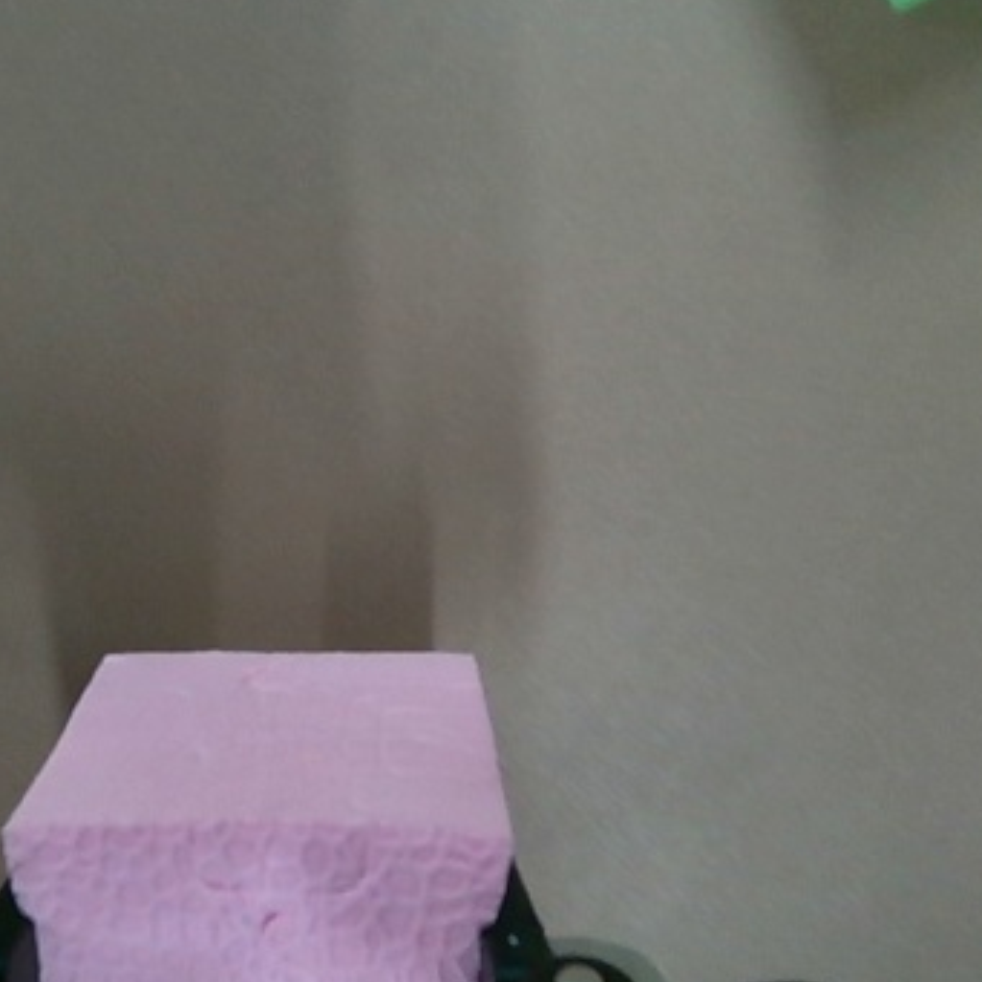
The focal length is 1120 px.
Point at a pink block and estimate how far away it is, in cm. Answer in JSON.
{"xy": [260, 845], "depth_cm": 12.1}
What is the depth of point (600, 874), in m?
0.211
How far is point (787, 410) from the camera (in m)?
0.199
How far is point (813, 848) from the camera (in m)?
0.208
